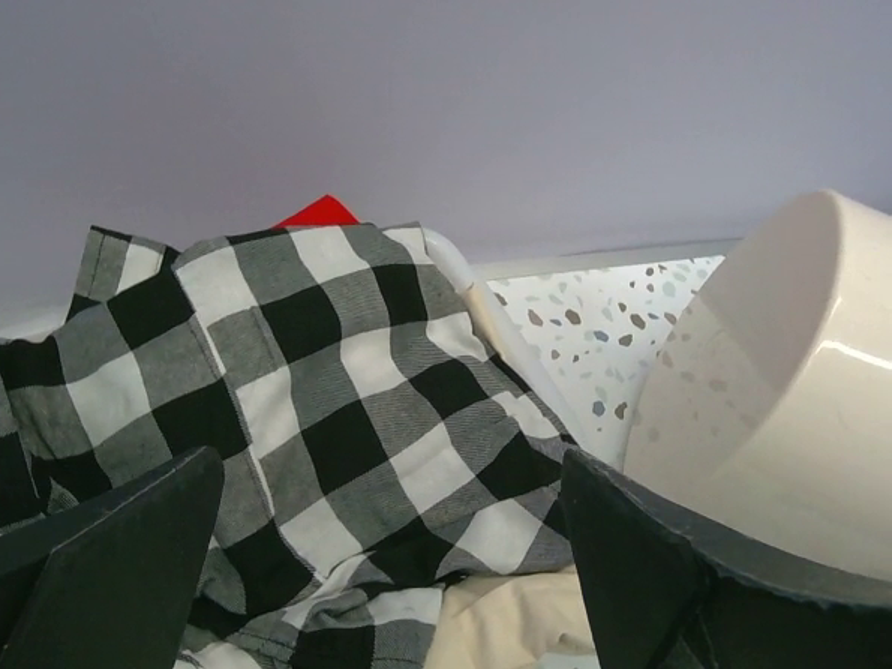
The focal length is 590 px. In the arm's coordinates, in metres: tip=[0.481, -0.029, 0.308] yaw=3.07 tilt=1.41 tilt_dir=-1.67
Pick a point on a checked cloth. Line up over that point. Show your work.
Checked cloth: at (393, 458)
Spot straight below the gripper: (343, 595)
Error right in the picture: about 0.023 m
Error up in the picture: about 0.073 m
Picture right, in the arm's axes = (cos(yaw), sin(yaw)) = (cos(3.07), sin(3.07)) = (-0.997, 0.072)
Picture up, in the arm's axes = (-sin(yaw), cos(yaw)) = (-0.072, -0.997)
Move = error right * picture right + error up * picture up = 0.023 * (-0.997, 0.072) + 0.073 * (-0.072, -0.997) = (-0.028, -0.071) m
Goal = tip + move = (0.481, -0.029) + (-0.028, -0.071) = (0.453, -0.100) m
Length of the move = sqrt((-0.028)^2 + (-0.071)^2) = 0.076 m
Lined up before moving (within 0.02 m)? 0.076 >= 0.02, so no
